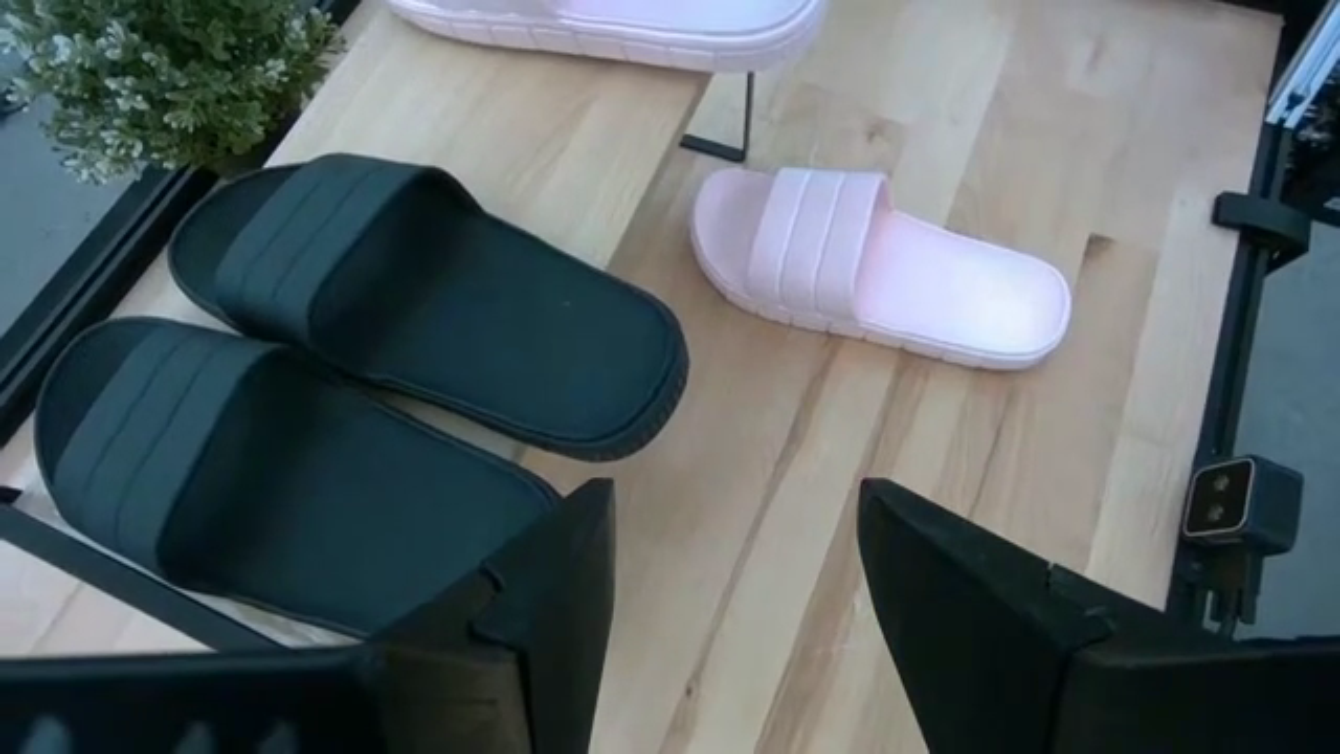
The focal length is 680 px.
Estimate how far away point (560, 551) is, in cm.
7.7
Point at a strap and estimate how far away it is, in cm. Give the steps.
Location: (821, 208)
Edges: (794, 311), (835, 173)
Span in the image = √((835 - 794)² + (311 - 173)²) = 144 px
Physical span ≈ 9.1 cm
Depth = focal length × physical span / span in the image = 680 × 9.1 / 144 = 43.0 cm
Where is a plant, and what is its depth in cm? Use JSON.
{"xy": [174, 76], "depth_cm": 35.9}
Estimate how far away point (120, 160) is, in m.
0.38
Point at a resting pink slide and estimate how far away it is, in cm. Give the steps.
Location: (821, 260)
Edges: (693, 216), (1070, 304)
Span in the image = √((1070 - 693)² + (304 - 216)²) = 387 px
Physical span ≈ 24.7 cm
Depth = focal length × physical span / span in the image = 680 × 24.7 / 387 = 43.4 cm
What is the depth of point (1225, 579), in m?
0.37
